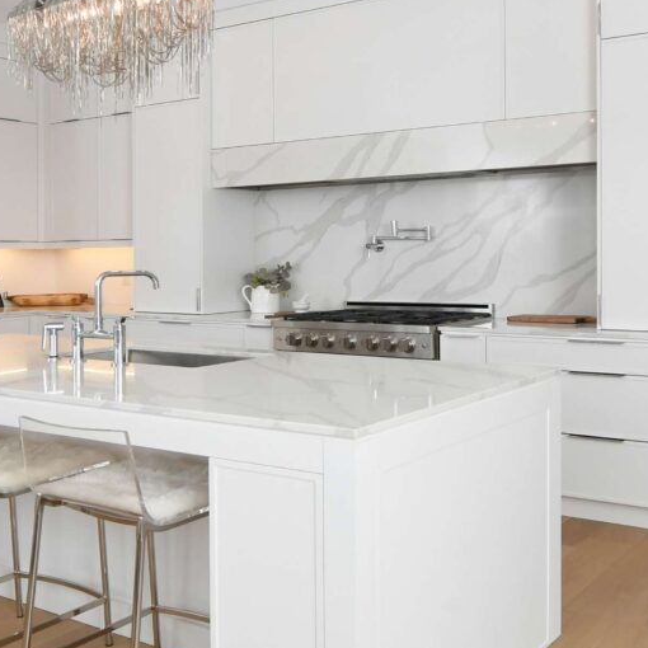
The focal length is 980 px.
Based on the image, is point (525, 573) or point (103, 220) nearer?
point (525, 573)

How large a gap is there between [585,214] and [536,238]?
0.92ft

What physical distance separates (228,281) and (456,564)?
3.70m

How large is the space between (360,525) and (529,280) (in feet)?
11.1

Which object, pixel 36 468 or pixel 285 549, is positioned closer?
pixel 285 549

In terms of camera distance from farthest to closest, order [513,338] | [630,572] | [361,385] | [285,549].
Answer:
[513,338] → [630,572] → [361,385] → [285,549]

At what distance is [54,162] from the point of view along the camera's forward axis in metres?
6.63

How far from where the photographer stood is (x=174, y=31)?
3119 millimetres

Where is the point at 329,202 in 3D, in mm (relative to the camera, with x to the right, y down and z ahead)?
(31, -735, 5875)

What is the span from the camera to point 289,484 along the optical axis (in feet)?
6.96

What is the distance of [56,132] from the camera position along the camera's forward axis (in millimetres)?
6607

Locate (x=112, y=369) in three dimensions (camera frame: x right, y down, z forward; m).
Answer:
(-0.66, 0.14, 3.01)

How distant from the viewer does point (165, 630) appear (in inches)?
115

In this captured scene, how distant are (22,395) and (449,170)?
115 inches

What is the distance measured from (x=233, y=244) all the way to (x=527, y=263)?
5.90ft

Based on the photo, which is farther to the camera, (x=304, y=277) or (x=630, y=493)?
(x=304, y=277)

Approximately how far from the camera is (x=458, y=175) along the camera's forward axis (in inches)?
208

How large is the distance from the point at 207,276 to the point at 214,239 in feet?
0.75

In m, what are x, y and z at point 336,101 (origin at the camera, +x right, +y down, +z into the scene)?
(0.06, -1.21, 5.23)

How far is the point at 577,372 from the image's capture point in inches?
171

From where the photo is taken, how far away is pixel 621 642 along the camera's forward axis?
10.1ft

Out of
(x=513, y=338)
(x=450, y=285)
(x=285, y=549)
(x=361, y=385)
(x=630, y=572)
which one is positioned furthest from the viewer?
(x=450, y=285)

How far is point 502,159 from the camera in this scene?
472 cm
